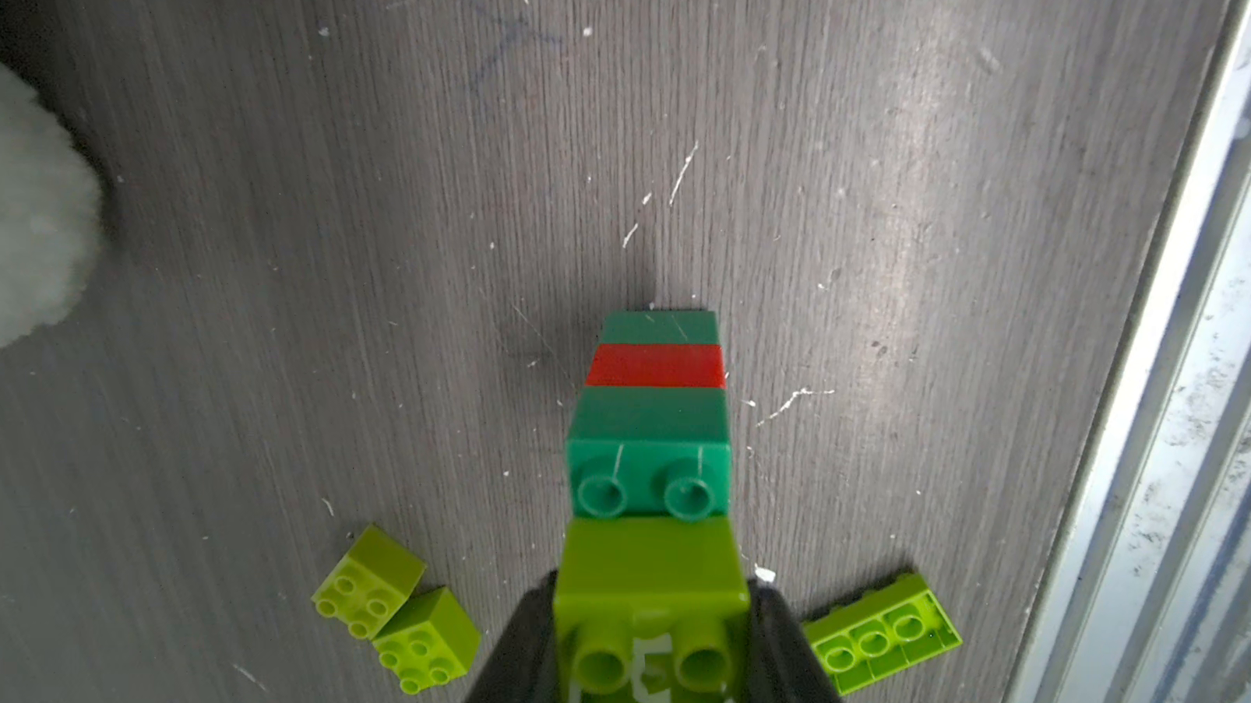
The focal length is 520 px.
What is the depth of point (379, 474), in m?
0.23
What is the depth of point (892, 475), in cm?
21.0
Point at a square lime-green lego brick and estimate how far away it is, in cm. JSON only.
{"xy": [371, 582], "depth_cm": 22.0}
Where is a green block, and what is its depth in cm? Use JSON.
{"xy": [428, 641], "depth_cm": 22.5}
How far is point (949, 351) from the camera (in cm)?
19.3
